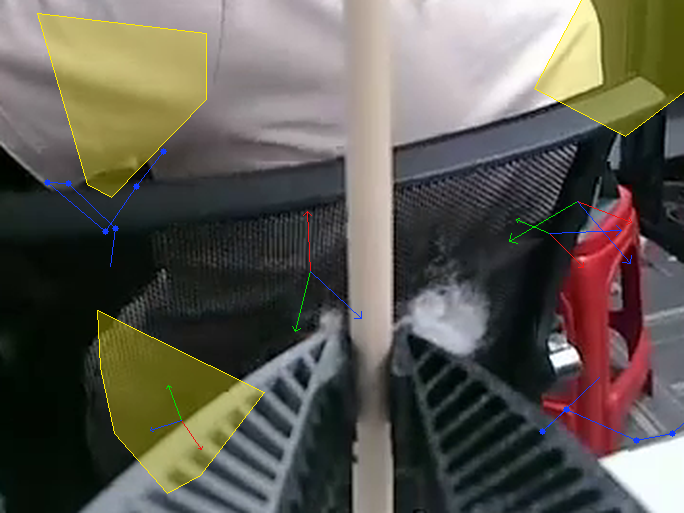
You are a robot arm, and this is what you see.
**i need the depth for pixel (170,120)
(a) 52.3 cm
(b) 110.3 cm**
a

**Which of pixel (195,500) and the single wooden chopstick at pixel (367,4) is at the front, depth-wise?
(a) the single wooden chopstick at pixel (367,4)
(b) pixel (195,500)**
b

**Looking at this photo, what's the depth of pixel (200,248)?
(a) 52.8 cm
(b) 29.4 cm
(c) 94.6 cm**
a

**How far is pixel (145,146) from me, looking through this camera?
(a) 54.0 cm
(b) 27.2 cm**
a

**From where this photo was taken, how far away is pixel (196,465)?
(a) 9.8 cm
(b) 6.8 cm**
a

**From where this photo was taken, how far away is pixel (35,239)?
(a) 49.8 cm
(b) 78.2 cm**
a

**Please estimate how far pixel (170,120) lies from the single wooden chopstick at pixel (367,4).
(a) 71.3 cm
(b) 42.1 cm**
b

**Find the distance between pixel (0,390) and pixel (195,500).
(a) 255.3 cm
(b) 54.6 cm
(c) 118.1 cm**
b

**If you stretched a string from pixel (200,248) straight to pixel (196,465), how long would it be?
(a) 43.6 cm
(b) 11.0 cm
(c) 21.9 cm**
a

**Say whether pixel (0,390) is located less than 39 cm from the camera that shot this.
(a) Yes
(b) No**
b

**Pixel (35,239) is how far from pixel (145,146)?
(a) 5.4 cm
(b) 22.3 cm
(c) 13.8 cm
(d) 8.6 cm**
d

